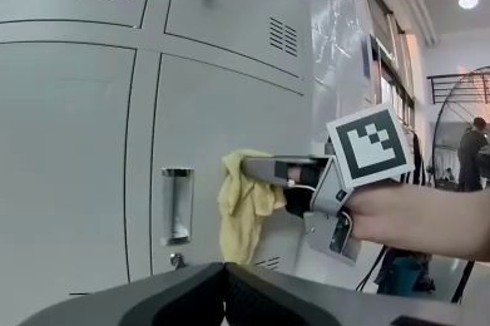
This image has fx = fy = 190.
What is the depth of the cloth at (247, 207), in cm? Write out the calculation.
Physical size ≈ 9.1 cm
Edge pixels: (218, 207), (283, 207)
Apparent size = 283 - 218 = 65 px
Distance = focal length · physical size / apparent size = 190 · 9.1 / 65 = 26.6 cm
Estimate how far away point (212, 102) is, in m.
0.253
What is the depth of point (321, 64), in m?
0.460
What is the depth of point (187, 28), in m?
0.223
